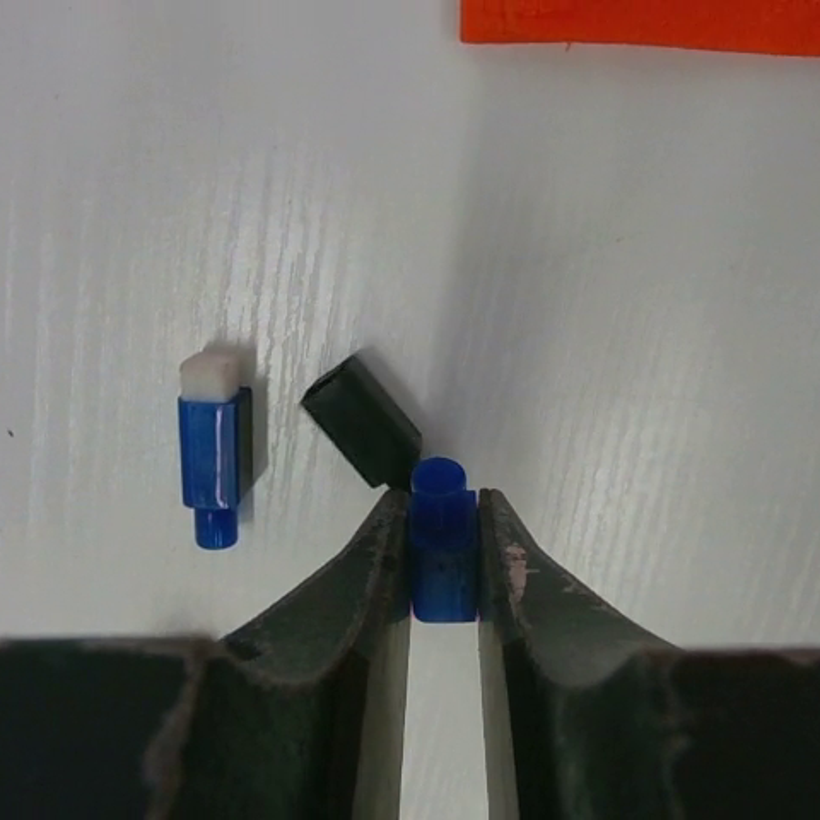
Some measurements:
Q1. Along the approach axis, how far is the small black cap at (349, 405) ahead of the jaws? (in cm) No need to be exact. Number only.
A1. 1

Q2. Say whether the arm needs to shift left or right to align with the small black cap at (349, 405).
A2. left

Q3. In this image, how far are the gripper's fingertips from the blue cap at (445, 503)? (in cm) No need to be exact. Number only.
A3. 2

